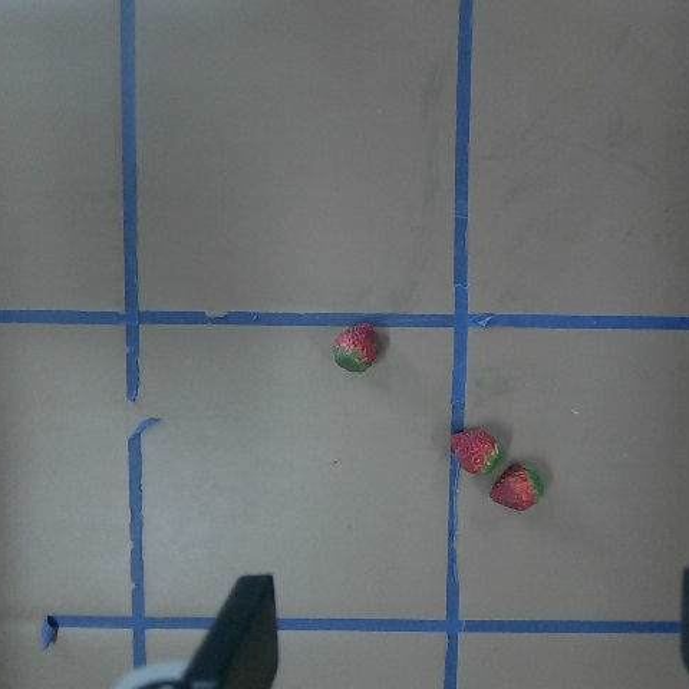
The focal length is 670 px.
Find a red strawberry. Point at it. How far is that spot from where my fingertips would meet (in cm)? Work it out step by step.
Where the fingertips would meet: at (474, 586), depth ≈ 16.0 cm
Red strawberry: at (518, 487), depth ≈ 47.9 cm
Ahead = object depth - fingertip depth = 47.9 - 16.0 = 31.9 cm
Right of the fingertips ≈ 5.6 cm
Down from the fingertips ≈ 4.3 cm
Total distance = √(ahead² + right² + down²) = √(31.9² + 5.6² + 4.3²) = 32.7 cm
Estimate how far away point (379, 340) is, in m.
0.498
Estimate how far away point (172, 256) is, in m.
0.491
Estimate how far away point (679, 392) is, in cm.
50.2
